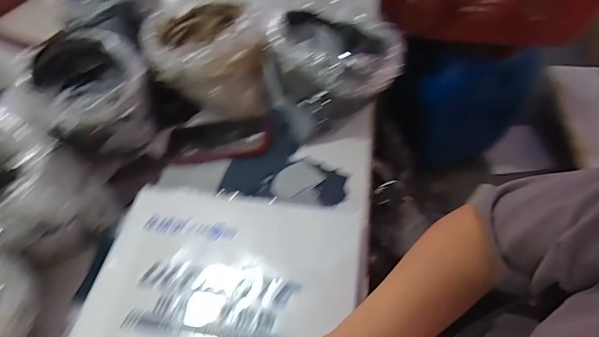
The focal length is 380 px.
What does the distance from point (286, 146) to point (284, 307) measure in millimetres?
260

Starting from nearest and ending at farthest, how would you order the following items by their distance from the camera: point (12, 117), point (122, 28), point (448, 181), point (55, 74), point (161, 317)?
point (161, 317)
point (12, 117)
point (55, 74)
point (122, 28)
point (448, 181)

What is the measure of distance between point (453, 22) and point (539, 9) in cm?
19.4

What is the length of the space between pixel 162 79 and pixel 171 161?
0.14m

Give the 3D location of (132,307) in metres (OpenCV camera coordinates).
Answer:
(-0.193, 0.158, 0.439)

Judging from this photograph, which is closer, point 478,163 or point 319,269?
point 319,269

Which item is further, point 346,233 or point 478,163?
point 478,163

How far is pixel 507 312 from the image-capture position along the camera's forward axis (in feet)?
1.25

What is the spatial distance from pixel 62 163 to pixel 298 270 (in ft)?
1.10

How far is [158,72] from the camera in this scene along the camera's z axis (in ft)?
1.97

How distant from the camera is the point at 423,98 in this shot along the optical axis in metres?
1.19

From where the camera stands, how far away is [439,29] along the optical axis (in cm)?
100.1

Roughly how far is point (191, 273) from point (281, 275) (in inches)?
4.23

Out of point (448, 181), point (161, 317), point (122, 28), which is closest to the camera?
point (161, 317)

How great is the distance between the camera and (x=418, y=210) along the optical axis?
101.8cm

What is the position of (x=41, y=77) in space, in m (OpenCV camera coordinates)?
(-0.410, -0.145, 0.588)

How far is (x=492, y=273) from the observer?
0.35 meters

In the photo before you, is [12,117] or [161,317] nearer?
[161,317]

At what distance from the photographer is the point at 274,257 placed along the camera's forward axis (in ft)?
1.54

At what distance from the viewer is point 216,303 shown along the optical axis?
436 mm

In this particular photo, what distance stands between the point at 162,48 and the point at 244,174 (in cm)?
24.0

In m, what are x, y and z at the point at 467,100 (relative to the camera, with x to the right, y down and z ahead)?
(0.533, -0.216, 1.221)

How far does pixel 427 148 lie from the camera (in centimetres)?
140.5
